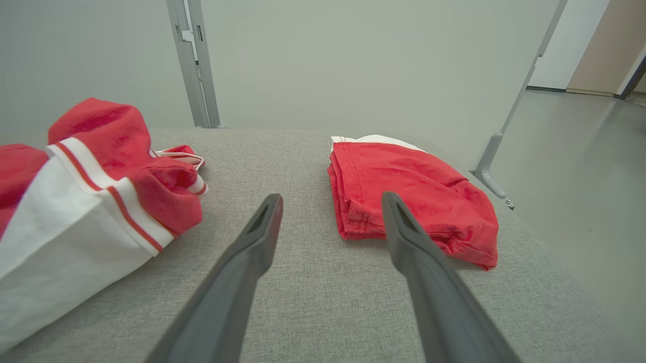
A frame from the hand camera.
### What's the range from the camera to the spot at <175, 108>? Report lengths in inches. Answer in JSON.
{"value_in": 28.0}

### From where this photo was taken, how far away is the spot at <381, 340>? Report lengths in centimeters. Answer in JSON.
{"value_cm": 17.4}

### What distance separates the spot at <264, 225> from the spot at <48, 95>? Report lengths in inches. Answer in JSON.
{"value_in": 37.4}

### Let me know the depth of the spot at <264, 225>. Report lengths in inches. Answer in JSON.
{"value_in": 3.5}

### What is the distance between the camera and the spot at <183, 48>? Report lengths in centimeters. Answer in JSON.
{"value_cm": 63.3}

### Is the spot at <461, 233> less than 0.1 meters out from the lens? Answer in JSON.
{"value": false}

